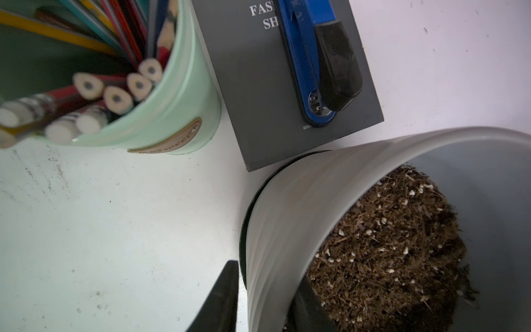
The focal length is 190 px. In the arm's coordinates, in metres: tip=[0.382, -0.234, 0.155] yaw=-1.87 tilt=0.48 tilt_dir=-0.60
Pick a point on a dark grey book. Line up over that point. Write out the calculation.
Dark grey book: at (238, 24)
Where the gripper would land: (262, 269)
Gap right in the image ≈ -0.008 m
Gap up in the image ≈ 0.186 m
Image right, in the arm's axes = (cos(yaw), sin(yaw)) = (cos(-1.87), sin(-1.87)) = (-0.295, -0.956)
Image up, in the arm's axes = (-sin(yaw), cos(yaw)) = (0.956, -0.295)
Move = gap right × image right + gap up × image up = -0.008 × (-0.295, -0.956) + 0.186 × (0.956, -0.295) = (0.180, -0.047) m
Target = tip + move = (0.382, -0.234) + (0.180, -0.047) = (0.562, -0.281) m
Length of the move = √(0.180² + (-0.047)²) = 0.186 m
Lined up already (within 0.02 m)? 0.186 ≥ 0.02, so no
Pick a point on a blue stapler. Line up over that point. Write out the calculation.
Blue stapler: at (321, 58)
Where the gripper would land: (262, 269)
Gap right in the image ≈ 0.059 m
Gap up in the image ≈ 0.132 m
Image right, in the arm's axes = (cos(yaw), sin(yaw)) = (cos(-1.87), sin(-1.87)) = (-0.295, -0.956)
Image up, in the arm's axes = (-sin(yaw), cos(yaw)) = (0.956, -0.295)
Move = gap right × image right + gap up × image up = 0.059 × (-0.295, -0.956) + 0.132 × (0.956, -0.295) = (0.109, -0.095) m
Target = tip + move = (0.382, -0.234) + (0.109, -0.095) = (0.491, -0.329) m
Length of the move = √(0.109² + (-0.095)²) = 0.145 m
Lined up already (within 0.02 m)? 0.145 ≥ 0.02, so no
